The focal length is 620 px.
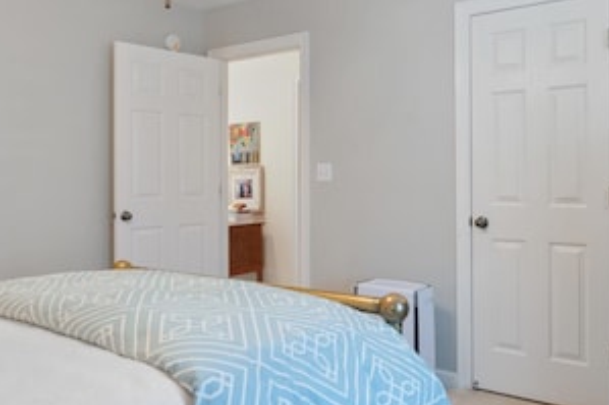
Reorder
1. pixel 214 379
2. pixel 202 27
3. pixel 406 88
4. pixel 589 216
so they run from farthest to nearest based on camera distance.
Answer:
pixel 202 27 > pixel 406 88 > pixel 589 216 > pixel 214 379

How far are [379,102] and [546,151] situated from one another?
40.2 inches

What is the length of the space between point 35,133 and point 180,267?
120 cm

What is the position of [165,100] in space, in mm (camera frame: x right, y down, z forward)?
(-880, -663, 4017)

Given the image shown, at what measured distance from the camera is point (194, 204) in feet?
13.7

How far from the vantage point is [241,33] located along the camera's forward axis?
13.9 ft

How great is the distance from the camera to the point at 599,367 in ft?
9.37

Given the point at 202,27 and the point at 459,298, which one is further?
the point at 202,27

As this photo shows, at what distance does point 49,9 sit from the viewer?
3.62 m

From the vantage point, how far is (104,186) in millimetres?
3907

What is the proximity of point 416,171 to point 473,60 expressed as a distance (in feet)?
2.24

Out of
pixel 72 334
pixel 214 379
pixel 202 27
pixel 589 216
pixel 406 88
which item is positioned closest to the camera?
pixel 214 379

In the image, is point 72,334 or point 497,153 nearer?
point 72,334

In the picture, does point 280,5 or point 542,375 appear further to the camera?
point 280,5

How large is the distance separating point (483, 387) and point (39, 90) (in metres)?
2.95

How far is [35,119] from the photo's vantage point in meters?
3.58

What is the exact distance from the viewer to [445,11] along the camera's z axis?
10.7ft

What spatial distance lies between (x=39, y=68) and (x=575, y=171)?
116 inches

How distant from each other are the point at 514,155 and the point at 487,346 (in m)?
1.01

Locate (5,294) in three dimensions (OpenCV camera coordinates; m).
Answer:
(-0.85, 0.26, 1.85)

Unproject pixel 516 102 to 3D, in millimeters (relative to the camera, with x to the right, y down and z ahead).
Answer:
(1077, -508, 3049)

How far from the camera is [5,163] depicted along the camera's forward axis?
3.47 metres

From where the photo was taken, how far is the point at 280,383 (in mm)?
1302
